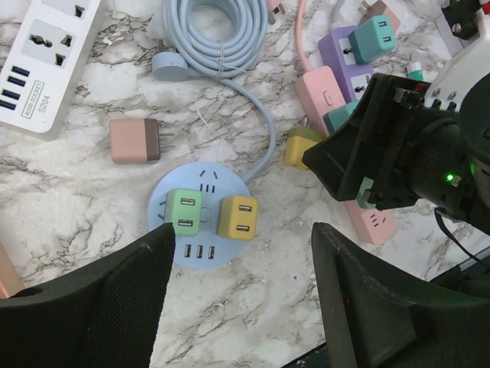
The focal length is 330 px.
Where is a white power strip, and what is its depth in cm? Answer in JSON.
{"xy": [30, 103], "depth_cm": 27.9}
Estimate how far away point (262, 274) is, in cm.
38.3
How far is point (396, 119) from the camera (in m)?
0.240
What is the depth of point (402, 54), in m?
0.489
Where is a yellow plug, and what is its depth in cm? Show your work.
Position in the image: (239, 207)
Edges: (235, 239), (240, 196)
Apparent size = √((240 − 235)² + (239 − 196)²) = 43 px
Real size ≈ 3.8 cm
Depth = focal length × real size ÷ apparent size = 330 × 3.8 ÷ 43 = 29.2 cm
